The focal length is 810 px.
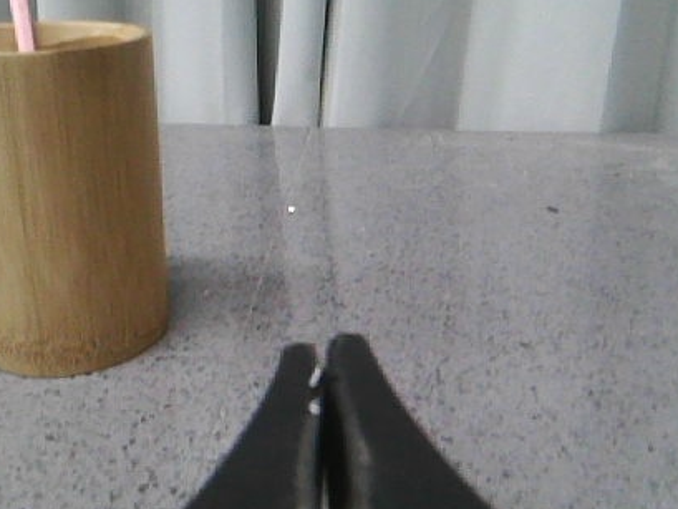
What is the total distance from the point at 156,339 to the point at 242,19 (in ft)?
1.27

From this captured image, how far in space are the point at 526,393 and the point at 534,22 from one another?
1.421ft

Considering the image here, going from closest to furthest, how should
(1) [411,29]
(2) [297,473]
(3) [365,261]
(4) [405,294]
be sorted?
(2) [297,473] < (4) [405,294] < (3) [365,261] < (1) [411,29]

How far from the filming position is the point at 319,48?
0.67 metres

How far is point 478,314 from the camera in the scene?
0.38 m

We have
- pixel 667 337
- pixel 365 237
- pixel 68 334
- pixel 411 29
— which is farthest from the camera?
pixel 411 29

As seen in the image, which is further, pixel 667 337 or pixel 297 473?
pixel 667 337

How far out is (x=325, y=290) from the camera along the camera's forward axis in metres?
0.40

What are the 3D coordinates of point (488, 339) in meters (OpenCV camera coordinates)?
(0.065, 0.036, 0.361)

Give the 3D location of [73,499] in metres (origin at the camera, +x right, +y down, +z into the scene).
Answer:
(-0.083, 0.076, 0.265)

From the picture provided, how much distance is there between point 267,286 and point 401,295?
66mm

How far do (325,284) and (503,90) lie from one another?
14.33 inches

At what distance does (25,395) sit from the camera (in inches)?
12.43

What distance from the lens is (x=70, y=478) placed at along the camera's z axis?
0.897ft

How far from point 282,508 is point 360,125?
0.63 meters

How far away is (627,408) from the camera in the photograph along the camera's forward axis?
316mm

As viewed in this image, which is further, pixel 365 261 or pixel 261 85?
pixel 261 85

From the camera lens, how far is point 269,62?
2.261 ft

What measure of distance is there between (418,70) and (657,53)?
199 mm

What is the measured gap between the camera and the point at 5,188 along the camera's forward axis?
293 millimetres

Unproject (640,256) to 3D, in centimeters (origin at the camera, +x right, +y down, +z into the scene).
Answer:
(16.2, 0.0, 44.7)

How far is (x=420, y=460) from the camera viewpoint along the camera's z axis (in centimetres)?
8.3

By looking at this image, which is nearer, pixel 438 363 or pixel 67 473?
pixel 67 473
